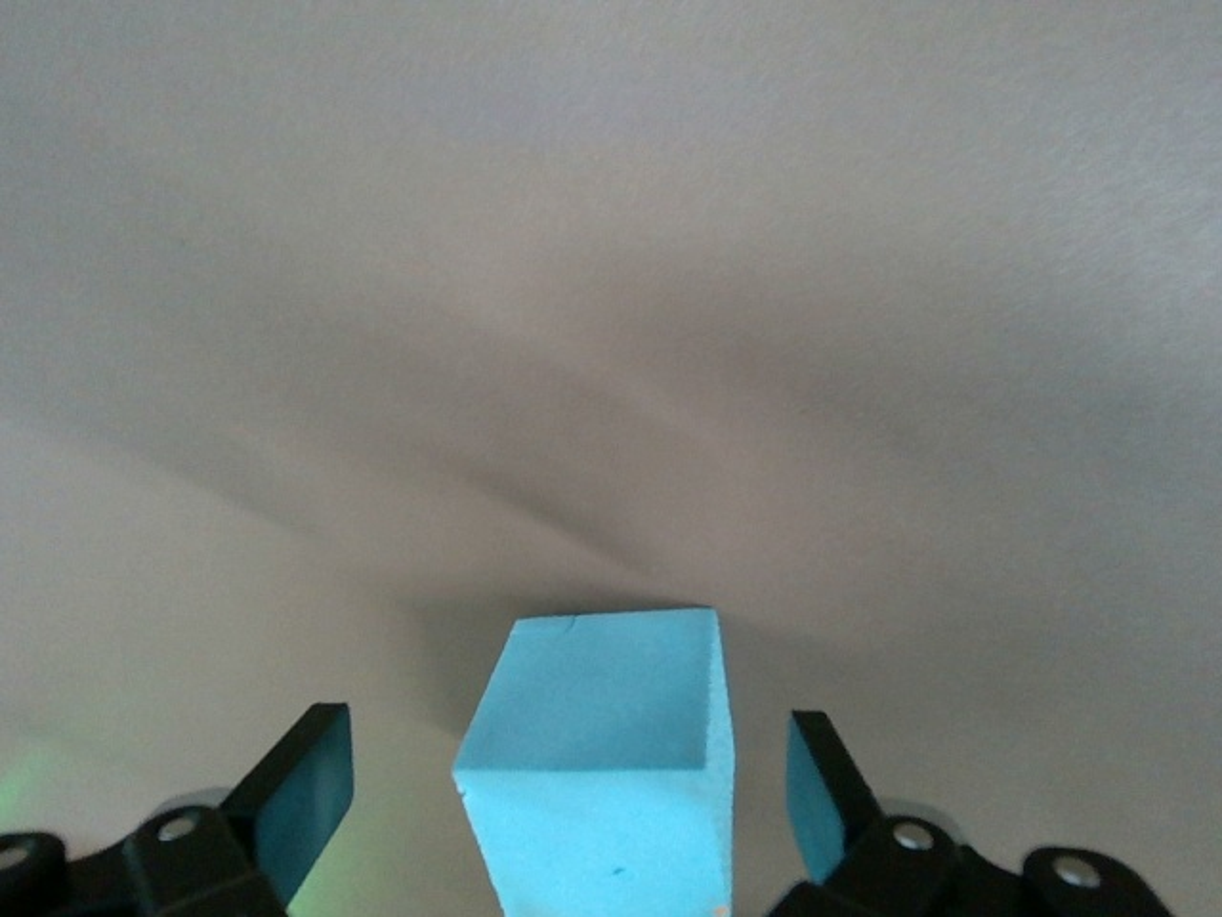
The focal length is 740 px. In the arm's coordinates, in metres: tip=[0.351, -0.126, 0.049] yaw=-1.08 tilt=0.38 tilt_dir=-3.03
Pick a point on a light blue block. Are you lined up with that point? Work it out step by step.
Light blue block: pixel (602, 765)
Where the gripper would land: (610, 593)
Error right in the image ≈ 0.006 m
Error up in the image ≈ -0.010 m
Image right, in the arm's axes = (cos(yaw), sin(yaw)) = (cos(-1.08), sin(-1.08)) = (0.471, -0.882)
Image up, in the arm's axes = (-sin(yaw), cos(yaw)) = (0.882, 0.471)
Move = error right * image right + error up * image up = 0.006 * (0.471, -0.882) + (-0.010) * (0.882, 0.471) = (-0.006, -0.010) m
Goal = tip + move = (0.351, -0.126) + (-0.006, -0.010) = (0.345, -0.136) m
Distance to move = sqrt((-0.006)^2 + (-0.010)^2) = 0.012 m
Lined up (within 0.02 m)? 0.012 < 0.02, so yes
